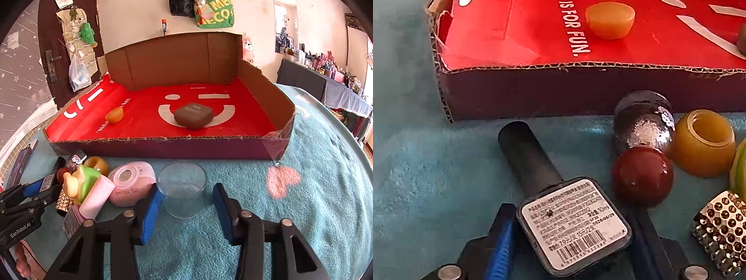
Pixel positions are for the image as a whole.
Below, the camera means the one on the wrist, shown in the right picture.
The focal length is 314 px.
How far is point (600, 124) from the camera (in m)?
0.165
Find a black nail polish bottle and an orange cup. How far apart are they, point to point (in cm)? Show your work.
Black nail polish bottle: pixel (567, 215), depth ≈ 10.5 cm
Orange cup: pixel (610, 19), depth ≈ 21.4 cm
Gap in the image plane ≈ 11.3 cm
Depth gap = 21.4 − 10.5 = 10.9 cm
Distance = √(gap in the image plane² + depth gap²) = √(11.3² + 10.9²) = 15.7 cm
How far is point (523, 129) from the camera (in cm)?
14.4
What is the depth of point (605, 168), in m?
0.145
